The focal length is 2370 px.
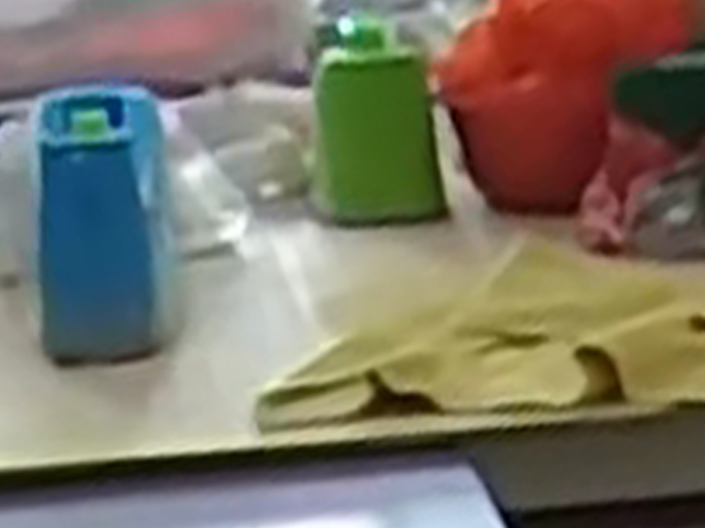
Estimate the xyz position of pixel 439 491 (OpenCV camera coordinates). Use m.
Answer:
(0.035, 0.093, 0.972)

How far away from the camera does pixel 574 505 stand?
1.045 meters

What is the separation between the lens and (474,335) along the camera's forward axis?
114.0 cm

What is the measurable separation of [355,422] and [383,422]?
0.041 ft

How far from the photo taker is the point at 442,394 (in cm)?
104.2

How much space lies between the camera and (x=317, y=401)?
1.011 metres

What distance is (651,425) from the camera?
101.5 cm

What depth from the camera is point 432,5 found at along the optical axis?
2.272 m

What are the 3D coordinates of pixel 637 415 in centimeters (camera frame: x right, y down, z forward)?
(12.3, 6.5, 101.7)

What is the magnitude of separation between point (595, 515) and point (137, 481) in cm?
21.9

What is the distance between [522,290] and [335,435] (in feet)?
0.681

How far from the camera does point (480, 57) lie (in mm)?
1385

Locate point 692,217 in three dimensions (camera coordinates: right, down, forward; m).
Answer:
(0.193, -0.027, 1.340)

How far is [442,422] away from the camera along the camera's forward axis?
101.6 cm

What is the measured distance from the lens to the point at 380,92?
1425 mm

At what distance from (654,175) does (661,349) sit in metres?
0.315
